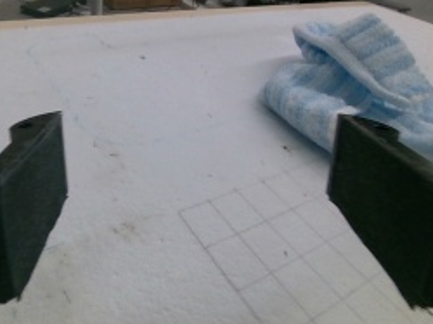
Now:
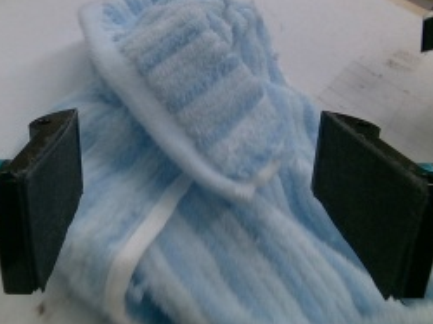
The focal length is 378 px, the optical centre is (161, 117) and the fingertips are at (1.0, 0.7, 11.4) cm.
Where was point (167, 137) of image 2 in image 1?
[358, 71]
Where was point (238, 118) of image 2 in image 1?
[399, 69]
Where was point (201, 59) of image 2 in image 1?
[378, 35]
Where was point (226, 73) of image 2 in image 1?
[392, 44]
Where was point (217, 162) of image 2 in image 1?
[387, 86]
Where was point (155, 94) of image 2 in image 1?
[351, 51]
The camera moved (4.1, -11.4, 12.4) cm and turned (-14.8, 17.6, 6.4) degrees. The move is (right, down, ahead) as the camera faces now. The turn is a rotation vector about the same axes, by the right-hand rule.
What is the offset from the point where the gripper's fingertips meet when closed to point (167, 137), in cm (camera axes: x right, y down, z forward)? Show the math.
Match in image 1: (358, 71)
Lens distortion: small
With the camera's turn undone = (358, 71) rotated by (14.8, -17.6, -6.4) degrees = (224, -39)
Disparity in y = -39 − 137 = -176 px
Pixels from centre = -39 − 117 = -156 px
Depth = (focal length × move down − pixels from centre × move ahead) ÷ disparity = (378 × (-11.4) − (-156) × 12.4) ÷ (-176) = (-4309.2 − (-1934.4)) ÷ (-176) = -2374.8 ÷ (-176) = 13.5 cm
Right of the camera = (x − centre x) × depth ÷ focal length = (167 − 161) × 13.5 ÷ 378 = 0.2 cm
Down from the camera = (y − centre y) × depth ÷ focal length = (137 − 117) × 13.5 ÷ 378 = 0.7 cm
From the fingertips = (right, down, depth) − fingertips = (0.2, 0.7, 13.5) − (1.0, 0.7, 11.4) = (-0.8, 0.0, 2.1) cm
Between the fingers? no
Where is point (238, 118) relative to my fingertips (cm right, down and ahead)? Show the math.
Match in image 1: (399, 69)
Lens distortion: small
With the camera's turn undone = (399, 69) rotated by (14.8, -17.6, -6.4) degrees = (259, -42)
Disparity in y = -42 − 118 = -160 px
Pixels from centre = -42 − 117 = -159 px
Depth = (focal length × move down − pixels from centre × move ahead) ÷ disparity = (378 × (-11.4) − (-159) × 12.4) ÷ (-160) = (-4309.2 − (-1971.6)) ÷ (-160) = -2337.6 ÷ (-160) = 14.6 cm
Right of the camera = (x − centre x) × depth ÷ focal length = (238 − 161) × 14.6 ÷ 378 = 3.0 cm
Down from the camera = (y − centre y) × depth ÷ focal length = (118 − 117) × 14.6 ÷ 378 = 0.0 cm
From the fingertips = (right, down, depth) − fingertips = (3.0, 0.0, 14.6) − (1.0, 0.7, 11.4) = (2.0, -0.7, 3.2) cm
Between the fingers? no
